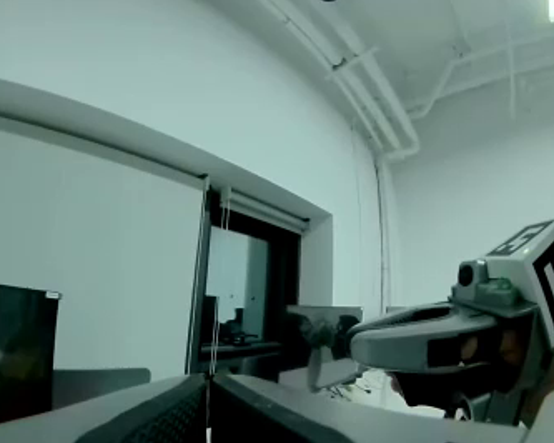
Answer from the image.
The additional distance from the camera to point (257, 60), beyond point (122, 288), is 0.69 metres.
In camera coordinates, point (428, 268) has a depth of 2.50 metres.
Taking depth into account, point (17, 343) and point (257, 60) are 1.71 metres apart.
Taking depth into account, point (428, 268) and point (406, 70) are 2.05 metres apart.
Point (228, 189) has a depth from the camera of 1.27 metres.
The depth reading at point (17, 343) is 0.26 metres.
